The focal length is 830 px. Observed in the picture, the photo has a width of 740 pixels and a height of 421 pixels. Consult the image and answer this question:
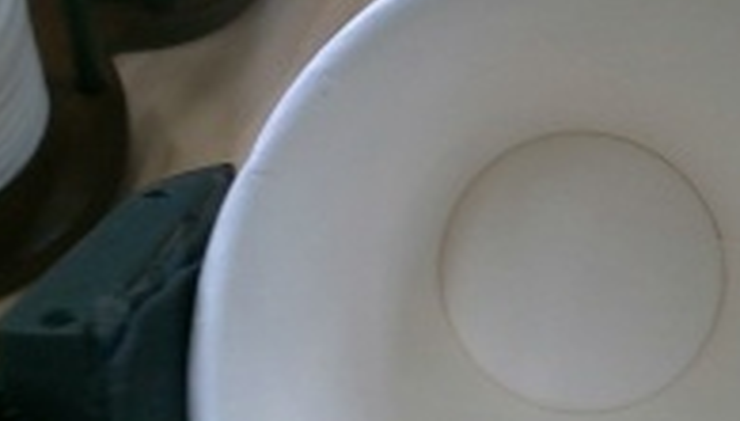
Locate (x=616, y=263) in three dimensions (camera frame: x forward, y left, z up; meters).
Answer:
(0.123, -0.038, -0.008)

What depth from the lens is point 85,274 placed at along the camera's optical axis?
7.5 cm

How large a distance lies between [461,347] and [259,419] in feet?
0.171

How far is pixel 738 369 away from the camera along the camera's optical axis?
0.103 meters

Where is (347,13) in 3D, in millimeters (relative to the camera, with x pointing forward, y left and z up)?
(294, 7, 70)

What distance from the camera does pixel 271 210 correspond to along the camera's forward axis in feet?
0.276

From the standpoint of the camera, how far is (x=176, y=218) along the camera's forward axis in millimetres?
85

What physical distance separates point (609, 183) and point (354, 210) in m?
0.042

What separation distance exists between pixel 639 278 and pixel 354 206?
0.050 metres

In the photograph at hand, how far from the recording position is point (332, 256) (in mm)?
97

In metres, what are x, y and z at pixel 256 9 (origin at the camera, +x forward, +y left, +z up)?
(0.288, 0.038, 0.069)

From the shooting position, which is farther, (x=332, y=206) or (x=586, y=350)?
(x=586, y=350)

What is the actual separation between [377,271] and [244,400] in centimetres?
3.1

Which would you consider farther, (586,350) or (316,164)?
(586,350)

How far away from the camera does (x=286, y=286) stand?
0.294 ft

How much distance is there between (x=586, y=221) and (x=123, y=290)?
0.238 ft

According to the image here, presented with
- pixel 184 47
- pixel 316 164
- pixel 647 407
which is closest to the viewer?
pixel 316 164

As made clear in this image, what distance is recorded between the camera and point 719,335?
113mm

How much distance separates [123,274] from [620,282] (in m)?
0.077

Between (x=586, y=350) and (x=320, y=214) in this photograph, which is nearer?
(x=320, y=214)

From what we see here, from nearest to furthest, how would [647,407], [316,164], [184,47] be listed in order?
[316,164] < [647,407] < [184,47]

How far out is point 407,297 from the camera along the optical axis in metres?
0.119

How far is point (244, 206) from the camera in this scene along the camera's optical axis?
0.081 m
